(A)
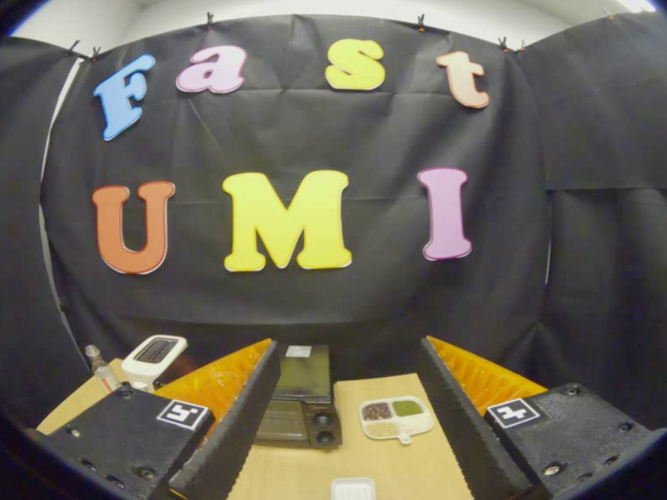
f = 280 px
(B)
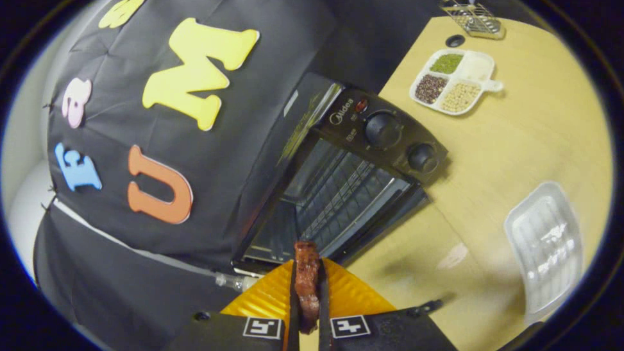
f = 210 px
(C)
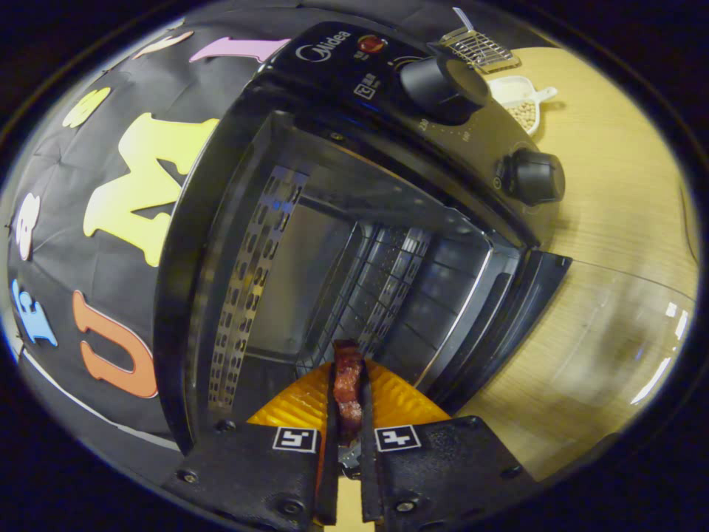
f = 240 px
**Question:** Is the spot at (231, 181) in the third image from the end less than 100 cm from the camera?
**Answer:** Yes.

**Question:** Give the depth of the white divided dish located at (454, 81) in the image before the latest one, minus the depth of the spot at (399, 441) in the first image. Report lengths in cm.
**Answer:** -19.0

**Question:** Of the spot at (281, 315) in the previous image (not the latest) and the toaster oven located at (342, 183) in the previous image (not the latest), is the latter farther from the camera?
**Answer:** Yes.

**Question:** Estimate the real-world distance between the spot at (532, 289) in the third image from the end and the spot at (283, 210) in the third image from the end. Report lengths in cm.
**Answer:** 87.6

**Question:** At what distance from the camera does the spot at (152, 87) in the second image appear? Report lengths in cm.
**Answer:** 44.5

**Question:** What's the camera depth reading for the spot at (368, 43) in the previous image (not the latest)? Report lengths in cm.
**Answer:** 47.5

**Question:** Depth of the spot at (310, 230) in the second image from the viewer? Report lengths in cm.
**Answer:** 40.4

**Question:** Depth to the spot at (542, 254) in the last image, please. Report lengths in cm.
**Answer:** 11.2

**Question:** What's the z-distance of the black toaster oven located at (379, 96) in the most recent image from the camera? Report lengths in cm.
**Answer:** 5.9

